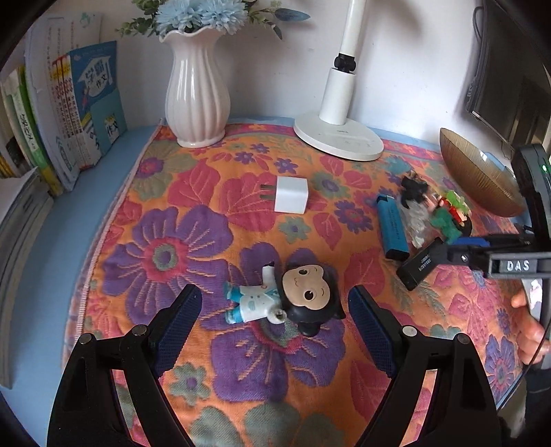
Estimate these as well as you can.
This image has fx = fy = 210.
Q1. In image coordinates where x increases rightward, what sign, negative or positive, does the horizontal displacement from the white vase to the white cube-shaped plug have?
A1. positive

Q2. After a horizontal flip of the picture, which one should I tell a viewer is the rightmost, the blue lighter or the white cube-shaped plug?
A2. the white cube-shaped plug

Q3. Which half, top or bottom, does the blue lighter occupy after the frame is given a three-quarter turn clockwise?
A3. top

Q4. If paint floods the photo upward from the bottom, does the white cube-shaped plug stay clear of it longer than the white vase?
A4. no

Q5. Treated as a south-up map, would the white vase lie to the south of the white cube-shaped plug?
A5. yes

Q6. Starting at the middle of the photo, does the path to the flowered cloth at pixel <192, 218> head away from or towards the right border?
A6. away from

